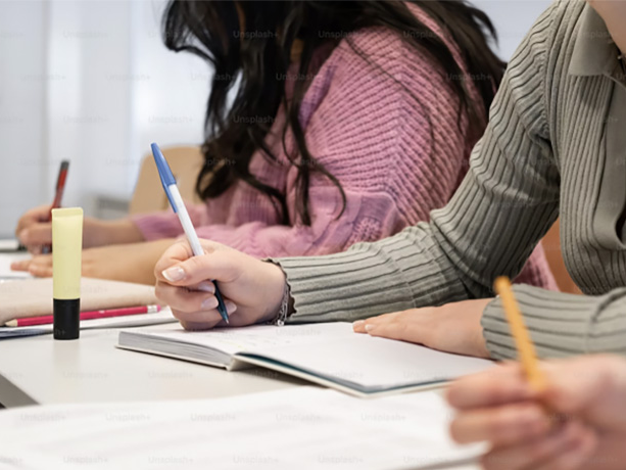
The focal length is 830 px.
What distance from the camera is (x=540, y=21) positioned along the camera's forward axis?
975 millimetres

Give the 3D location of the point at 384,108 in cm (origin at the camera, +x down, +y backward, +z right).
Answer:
(-20, -130, 11)

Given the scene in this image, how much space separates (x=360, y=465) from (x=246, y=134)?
3.50ft

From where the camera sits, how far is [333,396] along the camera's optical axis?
2.20ft

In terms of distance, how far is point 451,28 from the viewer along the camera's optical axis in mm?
1394

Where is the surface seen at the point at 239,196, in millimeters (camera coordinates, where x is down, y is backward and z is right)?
(-71, -1547, -136)

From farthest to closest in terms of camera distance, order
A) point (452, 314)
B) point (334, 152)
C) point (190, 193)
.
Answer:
point (190, 193), point (334, 152), point (452, 314)

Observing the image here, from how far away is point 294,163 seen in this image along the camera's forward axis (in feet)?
4.49

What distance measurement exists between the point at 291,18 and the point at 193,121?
1.99 metres

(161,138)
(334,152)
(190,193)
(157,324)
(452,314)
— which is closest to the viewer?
(452,314)

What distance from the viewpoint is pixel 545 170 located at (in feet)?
3.23

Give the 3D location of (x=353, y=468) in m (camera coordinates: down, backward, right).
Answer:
(0.15, -0.53, 0.03)

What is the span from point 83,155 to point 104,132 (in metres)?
0.14

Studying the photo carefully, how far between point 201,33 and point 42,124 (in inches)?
85.8

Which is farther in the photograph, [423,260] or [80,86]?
[80,86]

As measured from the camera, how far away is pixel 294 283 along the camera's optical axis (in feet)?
3.17

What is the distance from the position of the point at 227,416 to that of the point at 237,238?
0.78 meters

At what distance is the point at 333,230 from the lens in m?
1.27

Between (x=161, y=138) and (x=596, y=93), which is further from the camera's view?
(x=161, y=138)

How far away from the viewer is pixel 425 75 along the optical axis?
1320mm

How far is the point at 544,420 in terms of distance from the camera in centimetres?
41

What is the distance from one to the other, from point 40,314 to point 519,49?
653mm

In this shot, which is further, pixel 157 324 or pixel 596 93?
pixel 157 324
